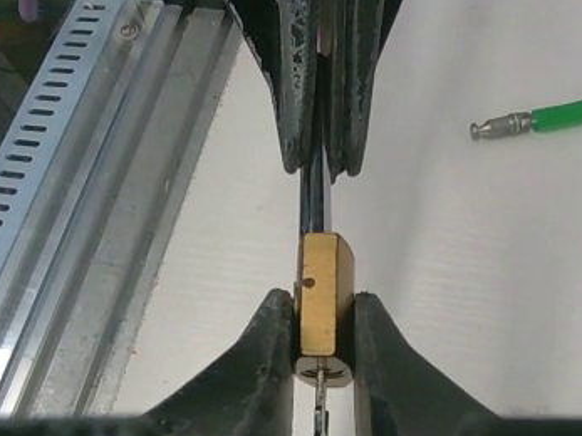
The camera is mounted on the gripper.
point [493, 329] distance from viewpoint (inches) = 12.1
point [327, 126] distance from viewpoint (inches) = 5.7
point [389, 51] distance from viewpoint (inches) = 15.5
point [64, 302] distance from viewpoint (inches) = 13.9
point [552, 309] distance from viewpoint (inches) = 12.1
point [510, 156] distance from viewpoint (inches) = 13.7
